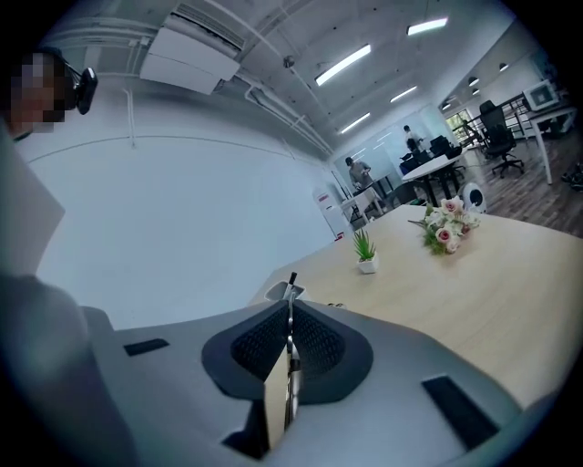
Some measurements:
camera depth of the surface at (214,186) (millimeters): 1008
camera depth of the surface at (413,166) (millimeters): 2711
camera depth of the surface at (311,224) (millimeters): 2029
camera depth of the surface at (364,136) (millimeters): 3969
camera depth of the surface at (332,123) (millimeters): 4154
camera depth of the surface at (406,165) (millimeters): 2866
